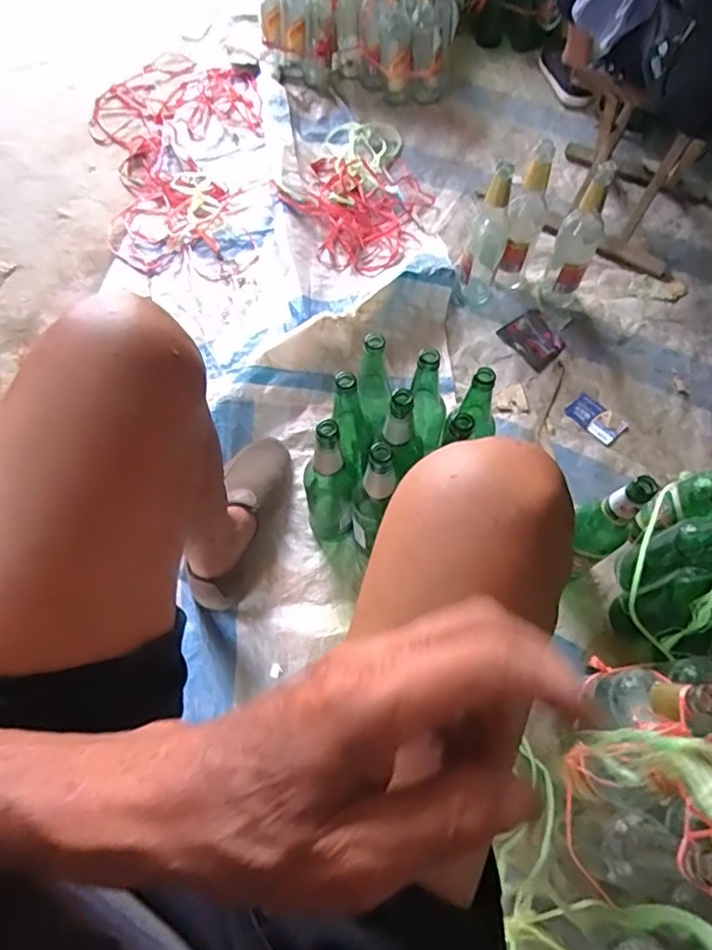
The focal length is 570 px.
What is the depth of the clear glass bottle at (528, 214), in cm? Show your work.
Endpoints: (542, 140), (512, 287)
Real size ≈ 26.9 cm
Apparent size = √((542 − 512)² + (287 − 140)²) = 150 px
Distance = focal length × real size ÷ apparent size = 570 × 26.9 ÷ 150 = 102.2 cm
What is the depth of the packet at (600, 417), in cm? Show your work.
Endpoints: (572, 401), (619, 437)
Real size ≈ 10.2 cm
Apparent size = √((619 − 572)² + (437 − 401)²) = 59 px
Distance = focal length × real size ÷ apparent size = 570 × 10.2 ÷ 59 = 98.5 cm
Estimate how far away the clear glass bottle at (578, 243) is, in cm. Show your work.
Endpoints: (615, 163), (545, 303)
Real size ≈ 27.3 cm
Apparent size = √((615 − 545)² + (303 − 163)²) = 157 px
Distance = focal length × real size ÷ apparent size = 570 × 27.3 ÷ 157 = 99.1 cm
